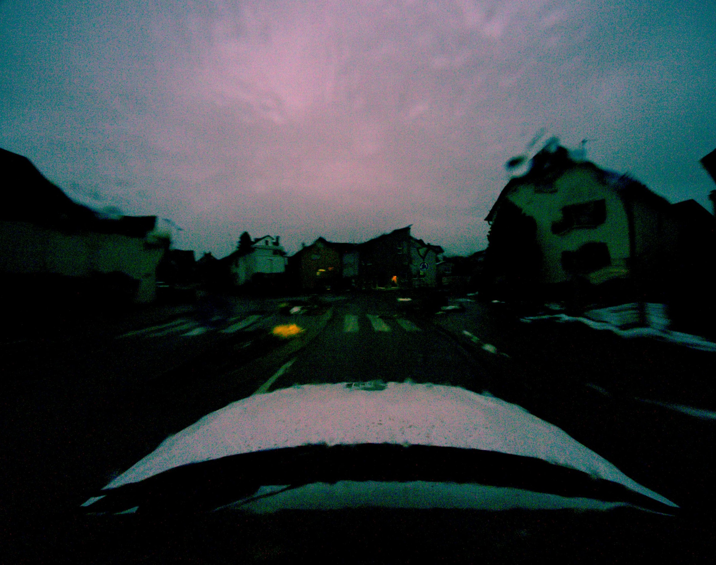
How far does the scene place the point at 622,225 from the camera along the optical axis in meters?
14.8

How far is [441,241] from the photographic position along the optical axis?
15334 mm

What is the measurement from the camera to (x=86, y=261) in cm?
1836

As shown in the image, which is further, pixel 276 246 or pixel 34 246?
pixel 276 246

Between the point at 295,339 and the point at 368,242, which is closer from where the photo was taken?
the point at 295,339

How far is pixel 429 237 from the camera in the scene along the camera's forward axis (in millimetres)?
15504

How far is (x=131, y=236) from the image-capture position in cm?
1971

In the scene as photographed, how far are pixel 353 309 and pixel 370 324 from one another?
545cm

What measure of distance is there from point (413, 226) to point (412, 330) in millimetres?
8813

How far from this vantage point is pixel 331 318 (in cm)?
1100

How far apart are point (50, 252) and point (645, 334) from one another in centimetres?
2931

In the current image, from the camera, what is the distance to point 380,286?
44.7m

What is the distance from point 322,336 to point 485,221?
18.8 meters

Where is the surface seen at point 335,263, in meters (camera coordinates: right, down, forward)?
(-6.32, -3.79, 60.55)

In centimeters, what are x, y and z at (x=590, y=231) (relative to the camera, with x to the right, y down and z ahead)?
(1360, -293, 1599)

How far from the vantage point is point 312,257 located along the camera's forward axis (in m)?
58.6

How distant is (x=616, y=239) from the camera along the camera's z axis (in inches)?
591

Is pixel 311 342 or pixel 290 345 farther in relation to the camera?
pixel 311 342

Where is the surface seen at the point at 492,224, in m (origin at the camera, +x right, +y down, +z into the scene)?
(8.77, -3.79, 18.22)

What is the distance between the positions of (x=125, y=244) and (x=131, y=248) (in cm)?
41

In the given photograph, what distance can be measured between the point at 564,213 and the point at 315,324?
56.9 ft

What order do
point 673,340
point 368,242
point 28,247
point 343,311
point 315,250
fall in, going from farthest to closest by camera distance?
point 315,250, point 368,242, point 28,247, point 343,311, point 673,340

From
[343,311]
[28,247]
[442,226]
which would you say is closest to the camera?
[343,311]
